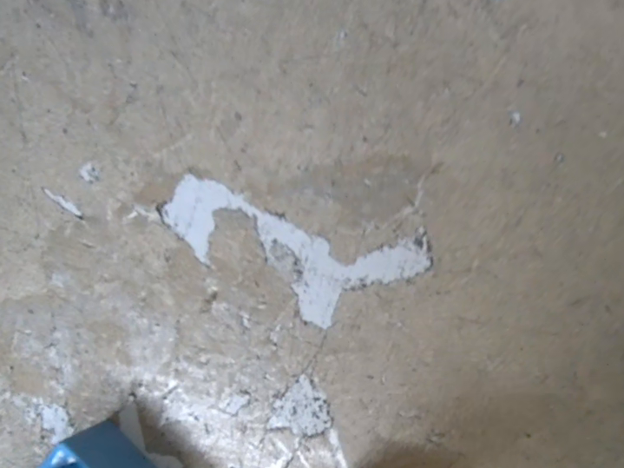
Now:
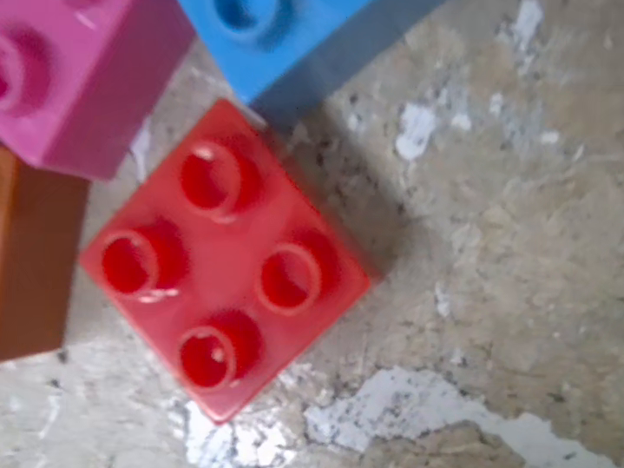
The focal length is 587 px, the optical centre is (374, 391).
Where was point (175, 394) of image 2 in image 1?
out of view
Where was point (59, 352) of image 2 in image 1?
out of view
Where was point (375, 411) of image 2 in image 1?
out of view
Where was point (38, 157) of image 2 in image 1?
out of view
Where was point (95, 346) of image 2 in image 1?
out of view
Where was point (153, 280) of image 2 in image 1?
out of view
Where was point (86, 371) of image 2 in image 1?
out of view
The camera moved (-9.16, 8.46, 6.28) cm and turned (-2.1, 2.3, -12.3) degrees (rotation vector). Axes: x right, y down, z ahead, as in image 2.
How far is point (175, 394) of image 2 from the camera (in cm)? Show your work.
Same point in image 1: out of view, so can't triangulate
Depth by eye ≈ 11.0 cm
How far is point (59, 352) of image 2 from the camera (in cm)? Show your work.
Same point in image 1: out of view, so can't triangulate
Depth by eye ≈ 11.1 cm
